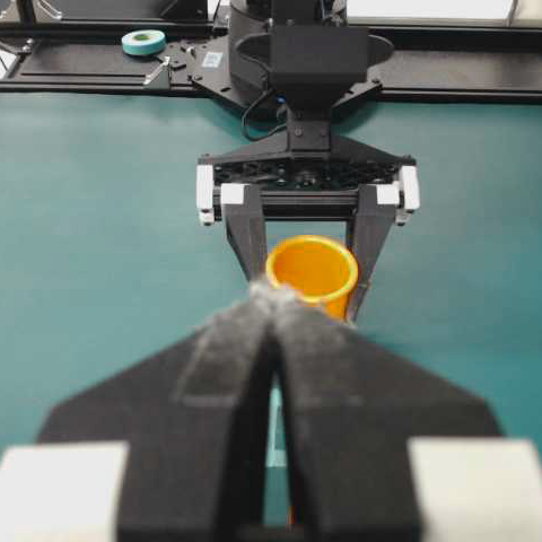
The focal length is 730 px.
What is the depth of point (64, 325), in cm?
37.3
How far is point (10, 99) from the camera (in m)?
0.561
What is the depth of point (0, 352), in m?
0.358
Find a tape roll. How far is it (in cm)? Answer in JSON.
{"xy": [141, 42], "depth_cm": 60.8}
